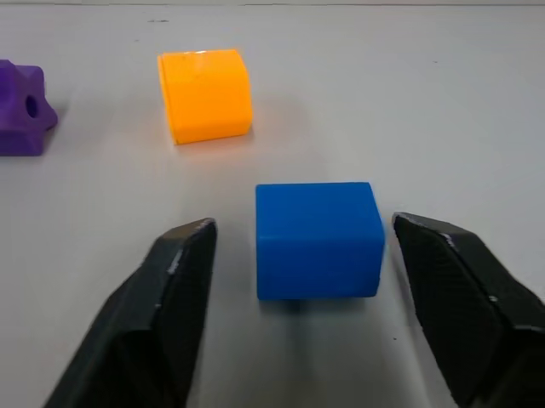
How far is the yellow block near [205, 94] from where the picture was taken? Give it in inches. 4.9 in.
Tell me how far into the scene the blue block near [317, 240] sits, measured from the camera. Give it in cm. 8.0 cm.
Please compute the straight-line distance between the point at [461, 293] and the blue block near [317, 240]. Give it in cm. 3.2 cm.
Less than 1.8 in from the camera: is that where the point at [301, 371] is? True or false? False.
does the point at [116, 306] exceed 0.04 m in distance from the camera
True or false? True.
